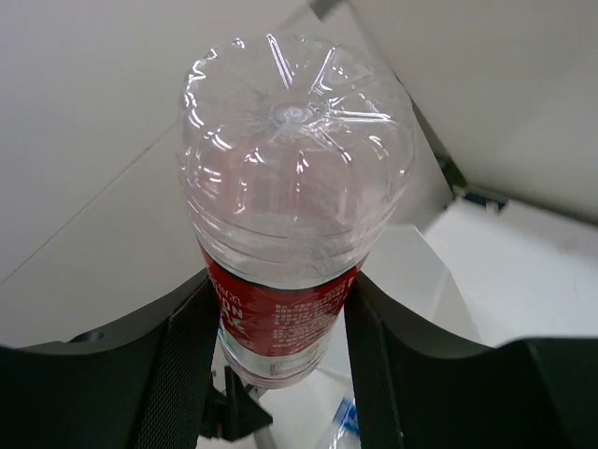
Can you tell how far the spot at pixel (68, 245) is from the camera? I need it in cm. I'd estimate 63.6 cm.
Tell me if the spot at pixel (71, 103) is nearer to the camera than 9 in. No.
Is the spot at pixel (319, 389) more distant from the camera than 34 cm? Yes.
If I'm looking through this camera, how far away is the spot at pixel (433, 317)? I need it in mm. That's 378 mm.
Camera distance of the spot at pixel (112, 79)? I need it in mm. Somewhere near 555 mm.
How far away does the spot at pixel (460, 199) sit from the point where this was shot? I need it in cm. About 85.4 cm.
